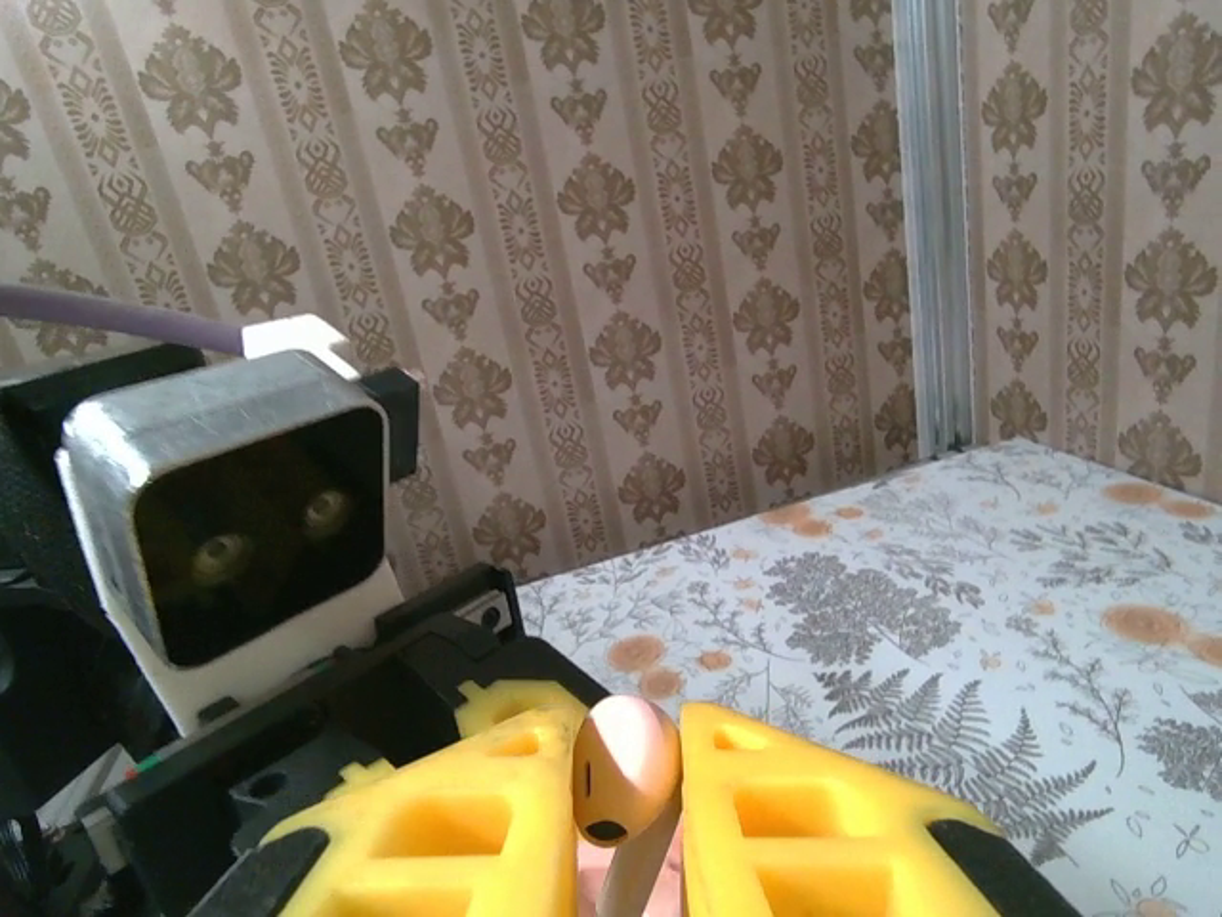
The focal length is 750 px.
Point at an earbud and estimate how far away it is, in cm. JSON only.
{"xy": [625, 749], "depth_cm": 8.2}
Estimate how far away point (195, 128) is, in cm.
54.7
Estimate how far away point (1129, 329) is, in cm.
57.3
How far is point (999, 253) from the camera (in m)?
0.68
